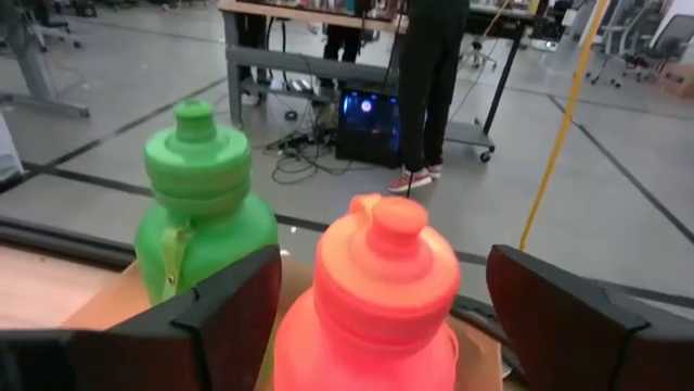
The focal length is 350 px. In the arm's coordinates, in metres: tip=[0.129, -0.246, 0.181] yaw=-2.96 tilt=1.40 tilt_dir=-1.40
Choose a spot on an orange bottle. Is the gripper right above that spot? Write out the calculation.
Orange bottle: at (386, 299)
Where the gripper would land: (376, 287)
Gap right in the image: about 0.004 m
Gap up in the image: about -0.003 m
Image right, in the arm's axes = (cos(yaw), sin(yaw)) = (cos(-2.96), sin(-2.96)) = (-0.984, -0.181)
Image up, in the arm's axes = (-sin(yaw), cos(yaw)) = (0.181, -0.984)
Move = gap right * image right + gap up * image up = 0.004 * (-0.984, -0.181) + (-0.003) * (0.181, -0.984) = (-0.004, 0.002) m
New position = tip + move = (0.129, -0.246) + (-0.004, 0.002) = (0.125, -0.244) m
Distance to move = sqrt((-0.004)^2 + 0.002^2) = 0.004 m
Lined up (within 0.02 m)? 0.004 < 0.02, so yes
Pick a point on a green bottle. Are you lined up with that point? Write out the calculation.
Green bottle: at (201, 212)
Where the gripper would land: (376, 287)
Gap right in the image: about -0.079 m
Gap up in the image: about 0.056 m
Image right, in the arm's axes = (cos(yaw), sin(yaw)) = (cos(-2.96), sin(-2.96)) = (-0.984, -0.181)
Image up, in the arm's axes = (-sin(yaw), cos(yaw)) = (0.181, -0.984)
Move = gap right * image right + gap up * image up = -0.079 * (-0.984, -0.181) + 0.056 * (0.181, -0.984) = (0.088, -0.041) m
New position = tip + move = (0.129, -0.246) + (0.088, -0.041) = (0.217, -0.287) m
Distance to move = sqrt(0.088^2 + (-0.041)^2) = 0.097 m
Lined up (within 0.02 m)? 0.097 >= 0.02, so no
